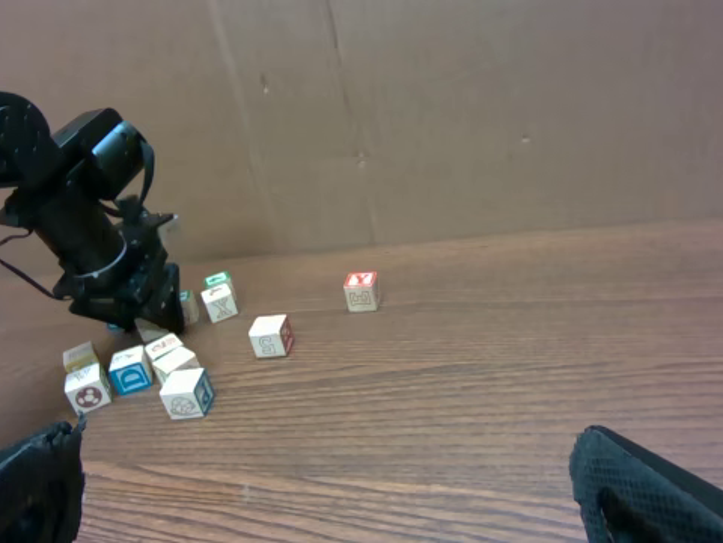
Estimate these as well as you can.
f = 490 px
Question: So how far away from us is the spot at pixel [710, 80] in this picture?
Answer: 49.2 cm

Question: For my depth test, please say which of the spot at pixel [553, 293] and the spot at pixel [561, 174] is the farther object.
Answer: the spot at pixel [561, 174]

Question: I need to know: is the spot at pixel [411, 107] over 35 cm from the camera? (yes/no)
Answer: yes

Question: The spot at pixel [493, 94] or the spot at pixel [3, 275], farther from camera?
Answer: the spot at pixel [3, 275]

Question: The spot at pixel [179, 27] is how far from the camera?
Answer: 58.0 cm

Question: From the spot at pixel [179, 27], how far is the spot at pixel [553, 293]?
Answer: 52.4 cm

